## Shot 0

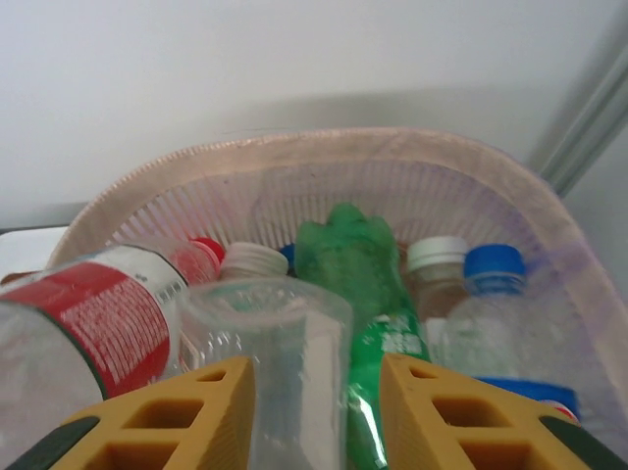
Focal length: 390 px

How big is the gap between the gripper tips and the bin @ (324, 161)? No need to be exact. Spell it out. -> sixteen centimetres
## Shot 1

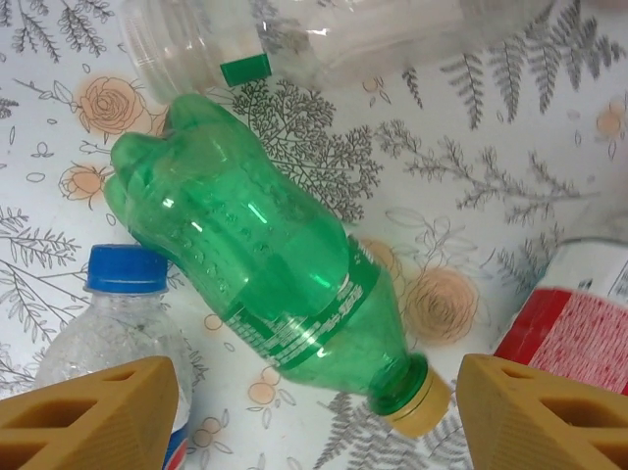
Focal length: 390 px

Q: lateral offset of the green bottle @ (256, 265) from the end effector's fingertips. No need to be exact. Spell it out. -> left two centimetres
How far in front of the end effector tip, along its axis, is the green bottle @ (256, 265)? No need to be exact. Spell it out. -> four centimetres
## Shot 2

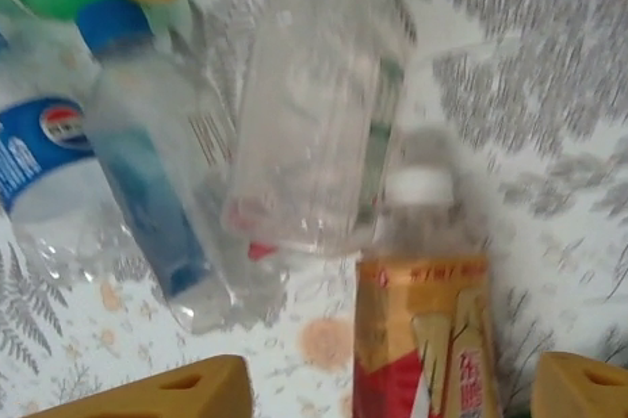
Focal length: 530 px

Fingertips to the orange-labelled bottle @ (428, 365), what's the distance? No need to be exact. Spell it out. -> twelve centimetres
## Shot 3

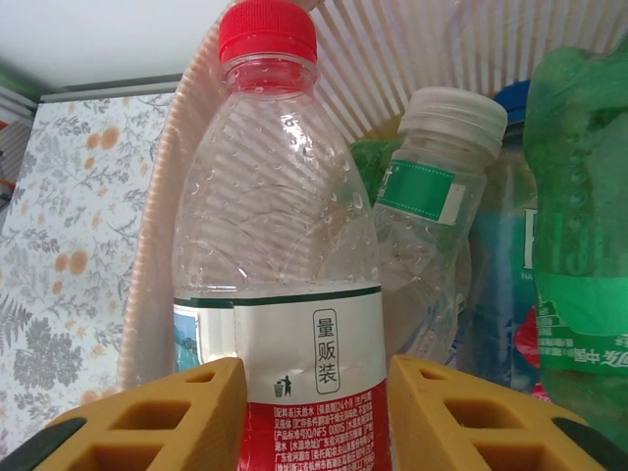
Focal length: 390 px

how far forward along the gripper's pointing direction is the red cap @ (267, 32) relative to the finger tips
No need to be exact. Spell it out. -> five centimetres
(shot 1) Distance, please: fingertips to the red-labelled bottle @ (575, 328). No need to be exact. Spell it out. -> eleven centimetres
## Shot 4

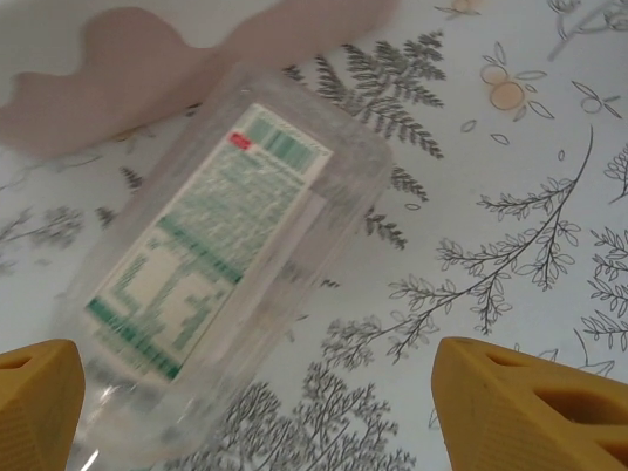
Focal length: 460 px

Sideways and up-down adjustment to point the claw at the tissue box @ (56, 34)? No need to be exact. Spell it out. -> left five centimetres, up six centimetres
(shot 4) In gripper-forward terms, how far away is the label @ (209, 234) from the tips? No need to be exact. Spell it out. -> three centimetres
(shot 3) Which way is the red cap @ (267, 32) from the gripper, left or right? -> left
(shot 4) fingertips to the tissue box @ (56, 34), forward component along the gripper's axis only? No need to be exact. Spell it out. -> six centimetres
